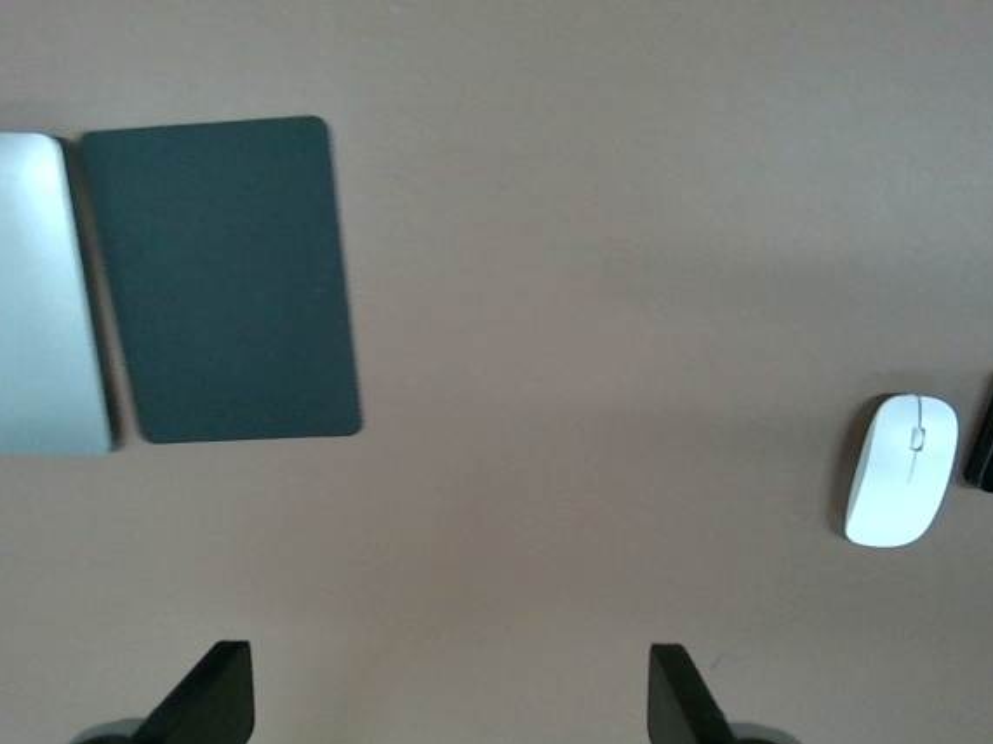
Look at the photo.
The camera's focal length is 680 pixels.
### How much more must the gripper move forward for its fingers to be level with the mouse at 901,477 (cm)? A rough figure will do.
around 29 centimeters

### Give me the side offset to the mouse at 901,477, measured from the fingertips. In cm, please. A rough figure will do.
right: 29 centimeters

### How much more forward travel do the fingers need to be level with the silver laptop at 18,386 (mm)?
around 306 millimeters

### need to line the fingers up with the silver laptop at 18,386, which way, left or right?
left

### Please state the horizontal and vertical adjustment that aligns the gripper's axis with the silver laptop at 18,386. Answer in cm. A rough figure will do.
left: 32 centimeters, then up: 6 centimeters

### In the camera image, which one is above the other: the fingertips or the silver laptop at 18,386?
the silver laptop at 18,386

